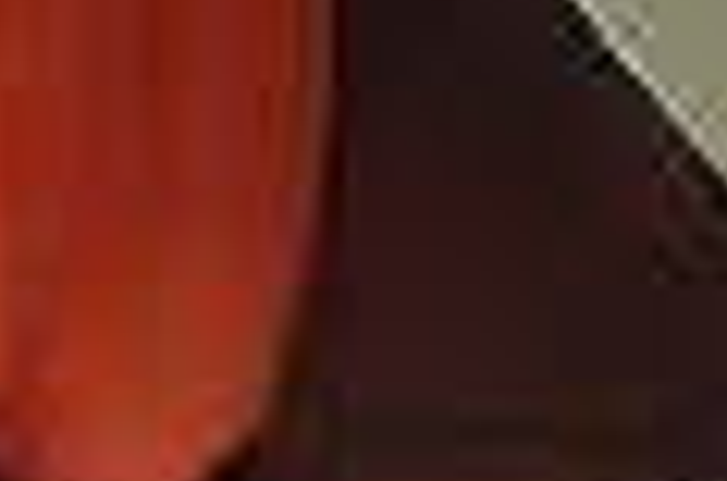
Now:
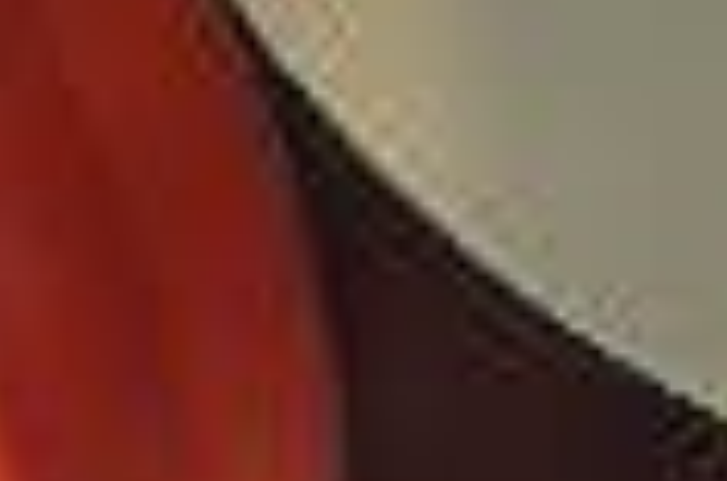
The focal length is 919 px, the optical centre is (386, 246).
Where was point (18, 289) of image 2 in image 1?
out of view
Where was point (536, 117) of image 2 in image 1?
out of view
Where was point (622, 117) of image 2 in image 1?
out of view
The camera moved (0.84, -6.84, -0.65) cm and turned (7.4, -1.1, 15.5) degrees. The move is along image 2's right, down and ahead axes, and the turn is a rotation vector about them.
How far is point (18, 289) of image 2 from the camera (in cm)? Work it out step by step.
Same point in image 1: out of view, so can't triangulate
Depth ≈ 70.7 cm
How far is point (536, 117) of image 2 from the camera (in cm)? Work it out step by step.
Same point in image 1: out of view, so can't triangulate
Depth ≈ 31.2 cm
